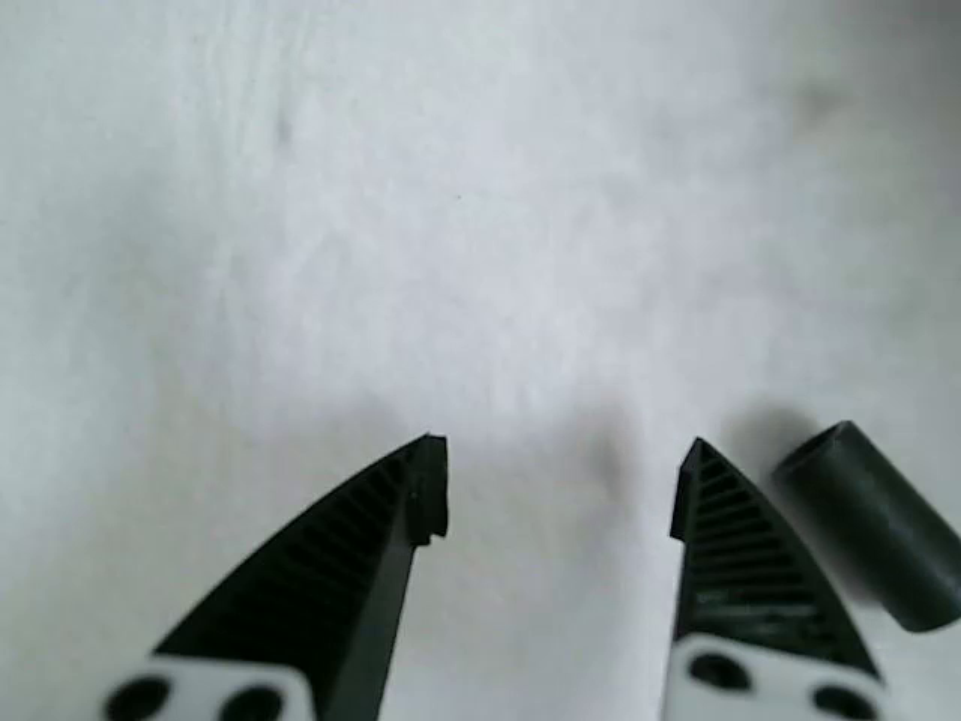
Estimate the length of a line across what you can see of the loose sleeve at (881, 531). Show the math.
Physical size ≈ 1.8 cm
Endpoints: (848, 560), (921, 497)
Size in pixels = √((921 − 848)² + (560 − 497)²) = 96 px
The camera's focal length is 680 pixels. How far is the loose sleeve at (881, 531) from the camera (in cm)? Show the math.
Distance from the camera = focal length × physical size / size in pixels = 680 × 1.8 / 96 = 12.8 cm
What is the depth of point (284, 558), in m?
0.10
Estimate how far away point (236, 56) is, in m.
0.17
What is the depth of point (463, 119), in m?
0.16
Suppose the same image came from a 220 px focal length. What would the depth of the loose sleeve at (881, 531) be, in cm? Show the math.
Distance from the camera = focal length × physical size / size in pixels = 220 × 1.8 / 96 = 4.1 cm
